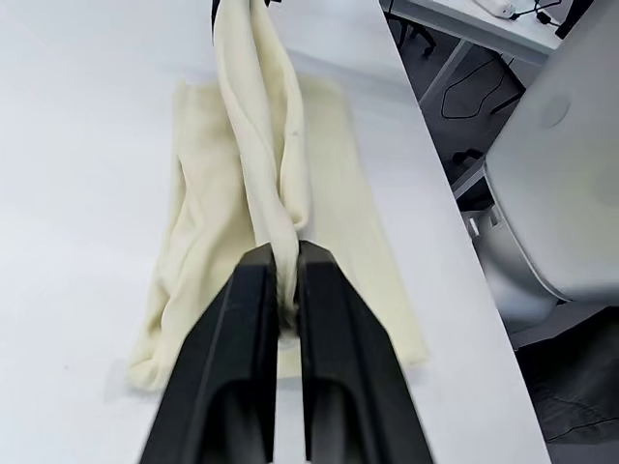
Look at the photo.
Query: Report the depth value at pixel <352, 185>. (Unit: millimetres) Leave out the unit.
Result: 251
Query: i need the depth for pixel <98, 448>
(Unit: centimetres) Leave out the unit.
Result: 11.9
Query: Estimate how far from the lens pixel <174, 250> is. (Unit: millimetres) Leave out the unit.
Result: 170
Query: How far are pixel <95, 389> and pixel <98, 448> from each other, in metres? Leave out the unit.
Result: 0.024
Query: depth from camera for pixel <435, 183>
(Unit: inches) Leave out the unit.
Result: 11.4
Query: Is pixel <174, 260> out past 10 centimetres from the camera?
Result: Yes
